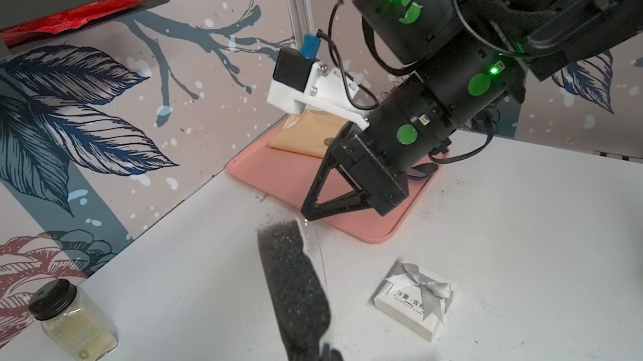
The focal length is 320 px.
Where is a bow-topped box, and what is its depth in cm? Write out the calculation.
Position in the image: (415, 295)
Edge pixels: (401, 323), (431, 270)
Size in the image = √((431 - 401)² + (323 - 270)²) = 61 px
Real size ≈ 7.5 cm
Distance = focal length · real size / size in the image = 320 · 7.5 / 61 = 39.3 cm
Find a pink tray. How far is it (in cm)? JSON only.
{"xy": [268, 169], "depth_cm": 66.1}
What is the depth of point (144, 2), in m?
0.394
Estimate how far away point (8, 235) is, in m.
0.456
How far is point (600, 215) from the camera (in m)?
0.454
